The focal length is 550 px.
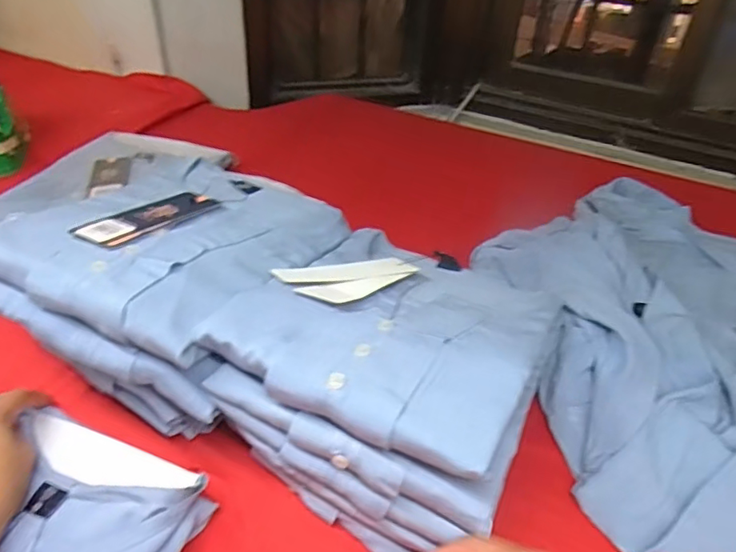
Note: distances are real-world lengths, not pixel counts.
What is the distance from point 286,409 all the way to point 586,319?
289 mm

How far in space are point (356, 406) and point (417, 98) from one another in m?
1.024

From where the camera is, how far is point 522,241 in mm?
595

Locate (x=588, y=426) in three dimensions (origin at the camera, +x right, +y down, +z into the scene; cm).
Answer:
(18.2, 12.5, 45.3)

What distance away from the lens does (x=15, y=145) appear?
2.616ft

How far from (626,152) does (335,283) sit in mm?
902

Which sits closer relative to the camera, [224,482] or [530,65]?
[224,482]

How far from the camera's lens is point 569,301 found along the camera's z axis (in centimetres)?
50.0

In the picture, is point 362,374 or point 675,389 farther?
point 675,389

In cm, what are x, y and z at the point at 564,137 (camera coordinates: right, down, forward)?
(41.4, -29.3, 115.6)

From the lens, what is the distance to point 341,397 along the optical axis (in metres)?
0.325

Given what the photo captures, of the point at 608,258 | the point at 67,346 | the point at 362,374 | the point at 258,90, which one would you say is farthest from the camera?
the point at 258,90

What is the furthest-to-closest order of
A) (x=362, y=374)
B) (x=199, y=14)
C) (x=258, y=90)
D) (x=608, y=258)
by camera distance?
(x=258, y=90)
(x=199, y=14)
(x=608, y=258)
(x=362, y=374)

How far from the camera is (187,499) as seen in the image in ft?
1.289

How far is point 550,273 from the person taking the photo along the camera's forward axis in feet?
1.822

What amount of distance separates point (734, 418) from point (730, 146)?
793 millimetres

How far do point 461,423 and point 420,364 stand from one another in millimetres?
49

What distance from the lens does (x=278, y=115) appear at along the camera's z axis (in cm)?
95.8

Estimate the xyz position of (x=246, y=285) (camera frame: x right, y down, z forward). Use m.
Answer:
(-0.092, 0.007, 0.415)

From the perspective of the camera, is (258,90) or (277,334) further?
(258,90)

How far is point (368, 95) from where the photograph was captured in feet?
3.925

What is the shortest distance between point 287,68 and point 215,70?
1.064ft

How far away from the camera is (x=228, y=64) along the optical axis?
103.7cm
